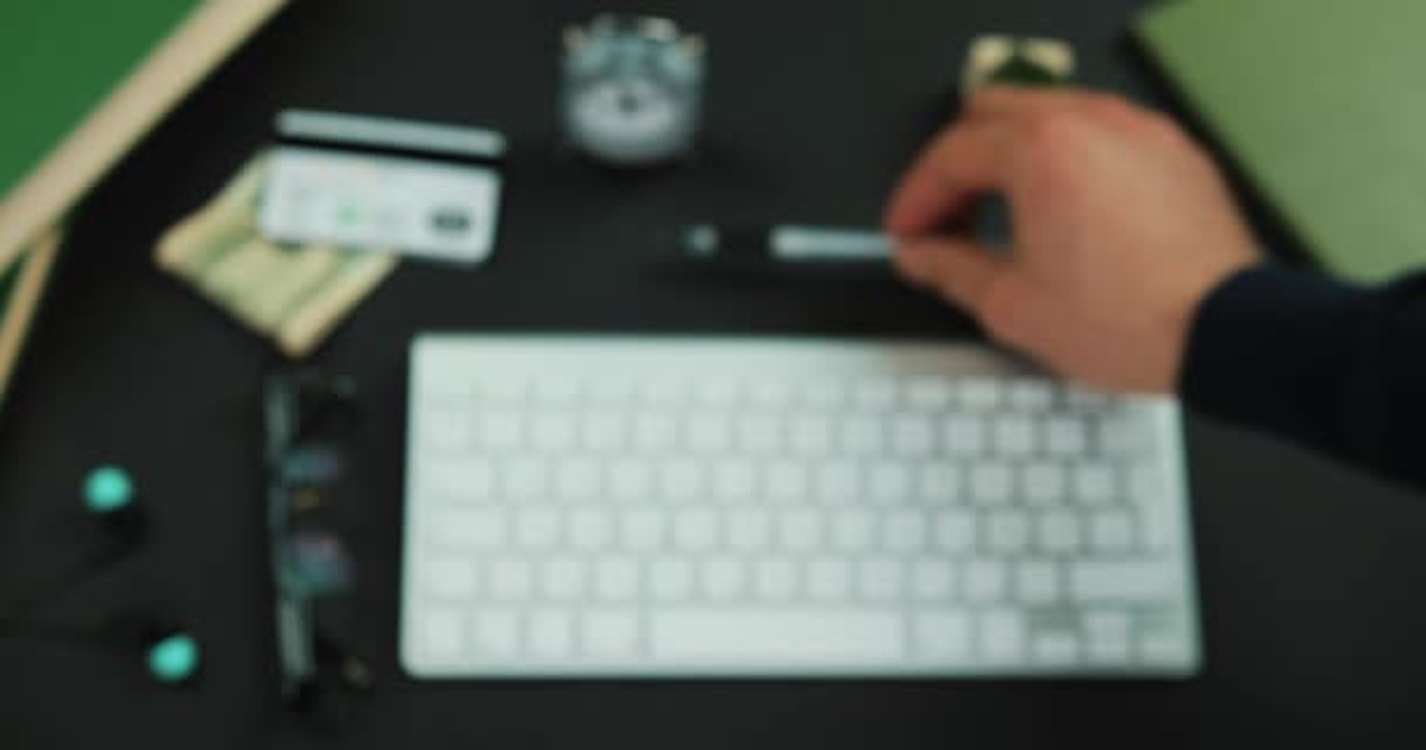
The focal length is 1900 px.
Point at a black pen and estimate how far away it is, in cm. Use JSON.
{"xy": [786, 244], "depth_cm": 72.3}
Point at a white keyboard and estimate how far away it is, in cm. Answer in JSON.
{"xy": [782, 512], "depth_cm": 67.7}
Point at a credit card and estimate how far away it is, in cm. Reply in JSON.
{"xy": [383, 186], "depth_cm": 71.4}
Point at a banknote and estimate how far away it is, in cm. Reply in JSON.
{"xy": [268, 268], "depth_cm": 70.6}
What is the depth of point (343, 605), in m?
0.68
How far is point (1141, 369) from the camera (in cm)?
66.0
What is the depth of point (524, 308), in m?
0.71
